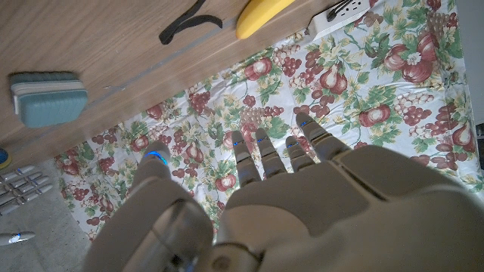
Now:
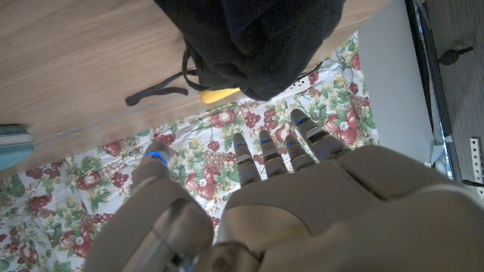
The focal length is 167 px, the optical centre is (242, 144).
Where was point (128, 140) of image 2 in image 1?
[166, 103]
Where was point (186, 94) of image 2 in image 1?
[220, 26]
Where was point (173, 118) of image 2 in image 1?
[206, 72]
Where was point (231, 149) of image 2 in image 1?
[268, 104]
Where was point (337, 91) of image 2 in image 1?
[408, 11]
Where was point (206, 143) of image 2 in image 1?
[242, 98]
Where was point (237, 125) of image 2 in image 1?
[273, 75]
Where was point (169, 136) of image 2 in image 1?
[203, 95]
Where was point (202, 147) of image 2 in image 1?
[237, 103]
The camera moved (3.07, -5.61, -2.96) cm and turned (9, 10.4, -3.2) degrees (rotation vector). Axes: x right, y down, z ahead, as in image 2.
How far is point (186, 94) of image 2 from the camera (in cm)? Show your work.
Same point in image 1: (220, 26)
Lens distortion: small, but non-square pixels can throw off triangulation
Estimated depth ~ 35.1 cm
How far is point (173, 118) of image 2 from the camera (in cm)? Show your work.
Same point in image 1: (206, 72)
Lens distortion: small, but non-square pixels can throw off triangulation
Estimated depth ~ 58.5 cm
